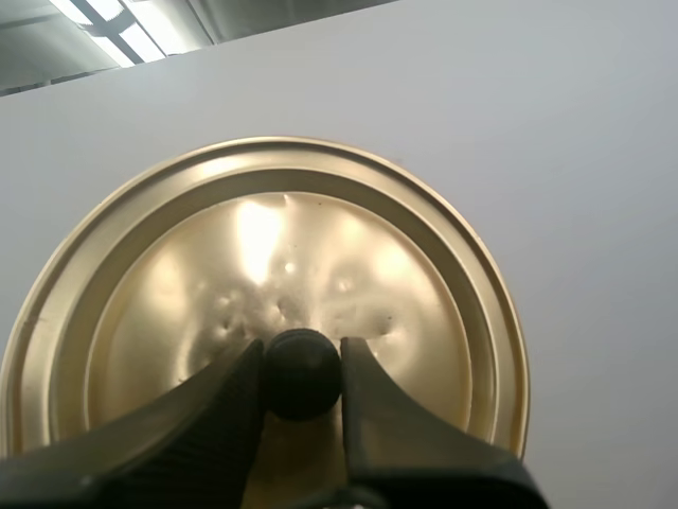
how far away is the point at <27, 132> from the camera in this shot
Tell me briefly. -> The point at <27, 132> appears at a camera distance of 34.0 centimeters.
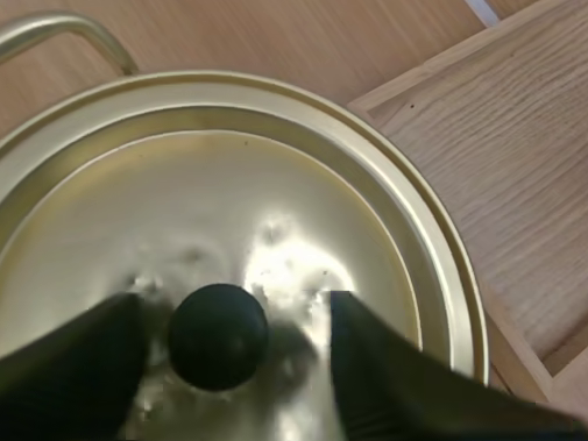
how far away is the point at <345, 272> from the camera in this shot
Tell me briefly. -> The point at <345, 272> appears at a camera distance of 14.4 centimeters.
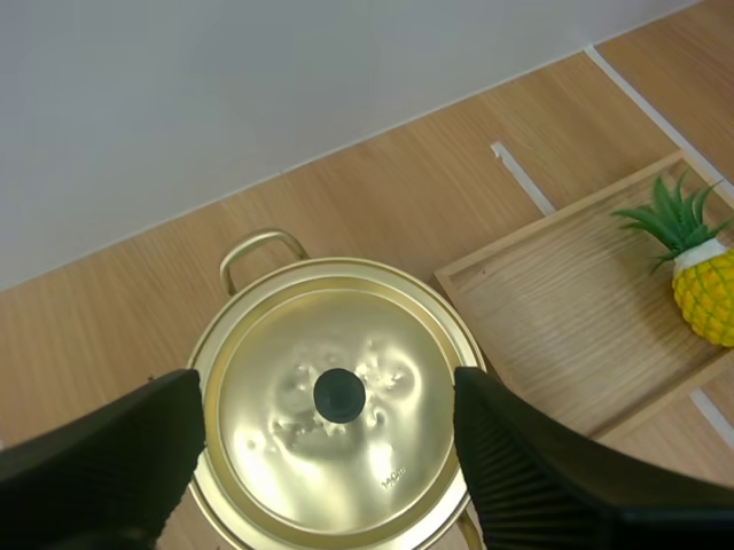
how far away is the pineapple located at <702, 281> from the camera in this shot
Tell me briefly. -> The pineapple located at <702, 281> appears at a camera distance of 30.9 centimeters.
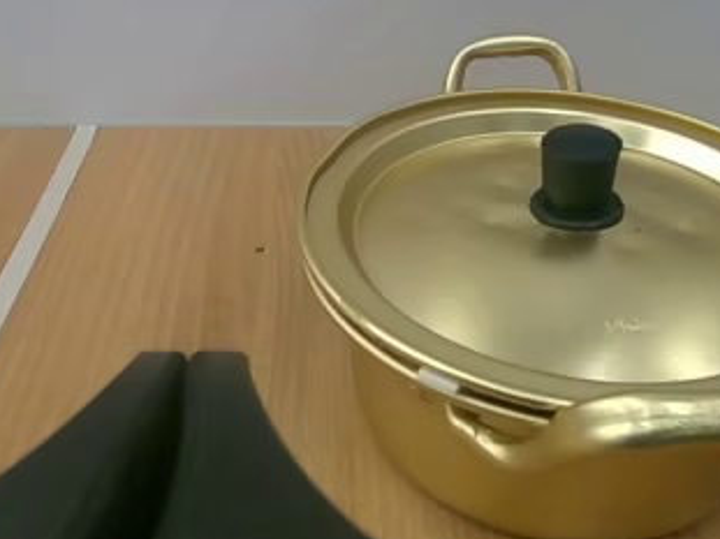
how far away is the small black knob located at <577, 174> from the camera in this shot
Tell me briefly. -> The small black knob located at <577, 174> appears at a camera distance of 26.4 centimeters.
